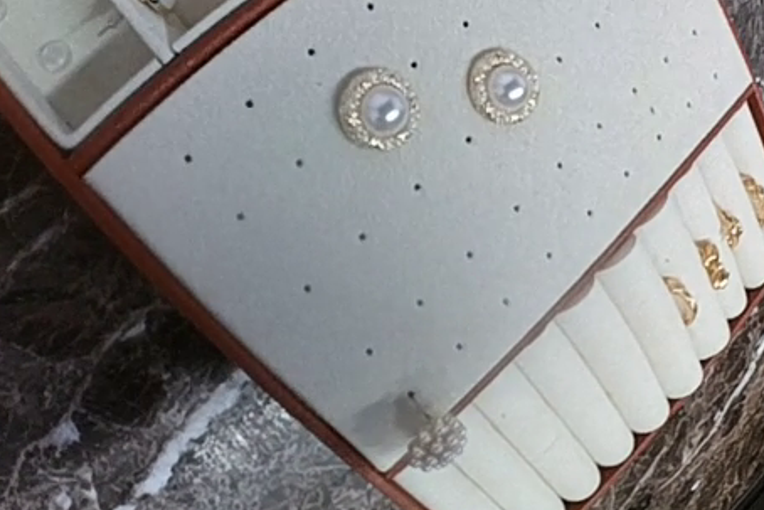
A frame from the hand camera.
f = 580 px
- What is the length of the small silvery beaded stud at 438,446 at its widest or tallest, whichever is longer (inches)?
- 0.5 in end to end.
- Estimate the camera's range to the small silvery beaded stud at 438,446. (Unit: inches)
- Looks like 4.5 in.
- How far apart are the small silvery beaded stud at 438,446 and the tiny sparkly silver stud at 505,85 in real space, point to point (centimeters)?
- I get 7.4 cm.
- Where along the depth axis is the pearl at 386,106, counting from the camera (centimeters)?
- Close to 10.3 cm.
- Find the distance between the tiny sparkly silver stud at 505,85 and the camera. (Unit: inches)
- Depth: 4.4 in.
